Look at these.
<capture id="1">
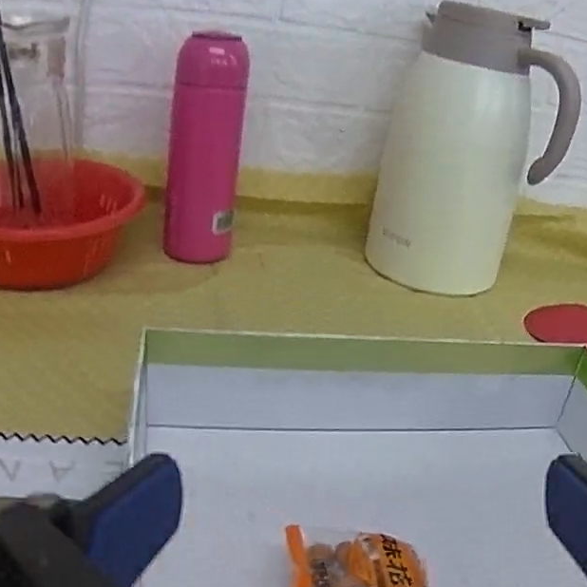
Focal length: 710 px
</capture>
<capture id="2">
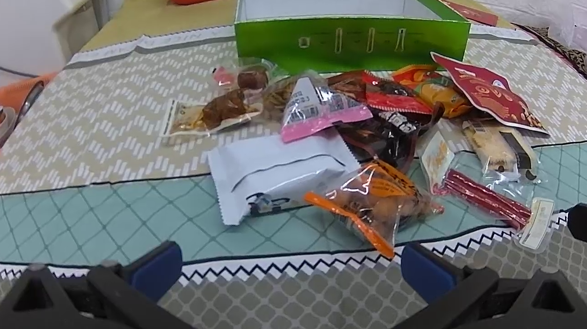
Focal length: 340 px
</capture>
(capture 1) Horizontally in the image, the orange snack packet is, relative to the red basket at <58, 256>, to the right.
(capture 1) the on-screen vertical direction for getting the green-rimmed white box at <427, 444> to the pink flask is up
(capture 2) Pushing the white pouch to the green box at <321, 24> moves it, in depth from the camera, farther
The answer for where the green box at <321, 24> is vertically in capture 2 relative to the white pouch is up.
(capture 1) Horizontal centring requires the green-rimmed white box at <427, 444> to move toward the left.
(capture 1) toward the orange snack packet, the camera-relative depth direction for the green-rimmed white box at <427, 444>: closer
